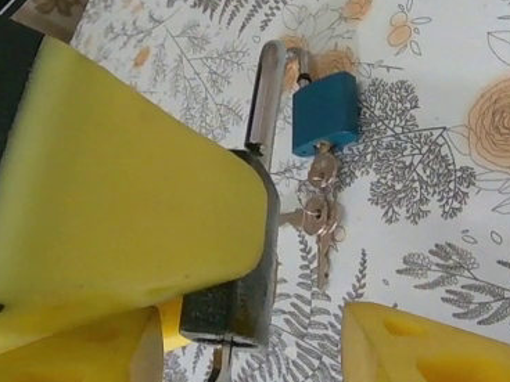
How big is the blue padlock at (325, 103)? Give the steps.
Physical span ≈ 3.6 cm
Endpoints: (325, 76), (325, 144)
Span in pixels = 144 - 76 = 68 px
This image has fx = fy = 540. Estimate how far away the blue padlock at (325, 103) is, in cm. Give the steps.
Distance from the camera = focal length · physical span / span in pixels = 540 · 3.6 / 68 = 28.6 cm
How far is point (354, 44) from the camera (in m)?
0.289
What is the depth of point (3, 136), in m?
0.065
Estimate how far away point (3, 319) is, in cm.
6.3
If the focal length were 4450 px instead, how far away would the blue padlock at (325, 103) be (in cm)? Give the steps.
Distance from the camera = focal length · physical span / span in pixels = 4450 · 3.6 / 68 = 235.6 cm
